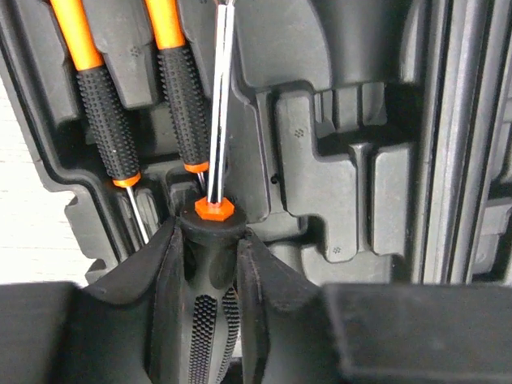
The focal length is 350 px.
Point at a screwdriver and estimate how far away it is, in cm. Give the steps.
Pixel: (105, 114)
Endpoints: (88, 122), (123, 109)
Size in the image = √((123 − 88)² + (122 − 109)²) = 37 px
Actual size ≈ 1.3 cm
Distance from the camera = focal length × actual size / size in the image = 350 × 1.3 / 37 = 12.3 cm
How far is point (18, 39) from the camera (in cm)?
11.2
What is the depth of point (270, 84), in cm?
12.4
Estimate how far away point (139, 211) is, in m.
0.14
